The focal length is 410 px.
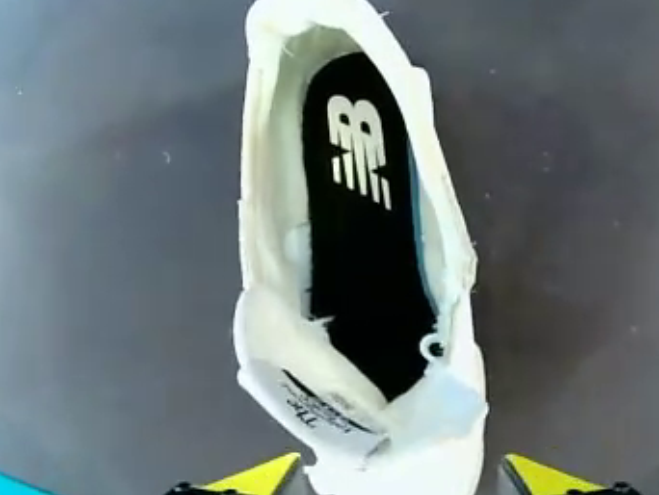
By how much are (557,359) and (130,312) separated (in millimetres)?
297

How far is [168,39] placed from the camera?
259 millimetres

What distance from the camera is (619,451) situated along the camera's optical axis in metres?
0.212

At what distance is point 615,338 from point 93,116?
41.2 centimetres

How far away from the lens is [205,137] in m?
0.255

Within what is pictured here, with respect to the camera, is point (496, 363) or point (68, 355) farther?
point (68, 355)

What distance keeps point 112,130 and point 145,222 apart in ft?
0.263

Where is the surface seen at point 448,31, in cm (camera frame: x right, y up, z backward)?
(6.7, 13.9, -22.5)

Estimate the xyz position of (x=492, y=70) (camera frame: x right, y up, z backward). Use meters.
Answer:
(0.094, 0.113, -0.221)

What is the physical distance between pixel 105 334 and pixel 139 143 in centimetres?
14.2

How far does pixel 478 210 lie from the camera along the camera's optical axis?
22.7 cm

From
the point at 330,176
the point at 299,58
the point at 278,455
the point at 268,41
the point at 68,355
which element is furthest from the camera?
the point at 68,355

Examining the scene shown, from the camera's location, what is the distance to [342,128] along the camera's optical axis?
0.652ft

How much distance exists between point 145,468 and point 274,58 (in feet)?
1.029

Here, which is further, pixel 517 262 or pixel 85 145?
pixel 85 145

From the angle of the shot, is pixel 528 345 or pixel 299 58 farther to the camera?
pixel 528 345

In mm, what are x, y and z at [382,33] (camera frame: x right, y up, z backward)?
(16, 81, -138)

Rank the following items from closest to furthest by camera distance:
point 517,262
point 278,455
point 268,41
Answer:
point 268,41
point 517,262
point 278,455

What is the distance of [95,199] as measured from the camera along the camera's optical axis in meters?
0.274

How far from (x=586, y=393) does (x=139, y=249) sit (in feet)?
1.057

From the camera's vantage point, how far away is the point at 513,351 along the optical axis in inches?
8.90

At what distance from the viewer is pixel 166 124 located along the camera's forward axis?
260 mm

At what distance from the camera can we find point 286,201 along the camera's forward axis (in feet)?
0.641
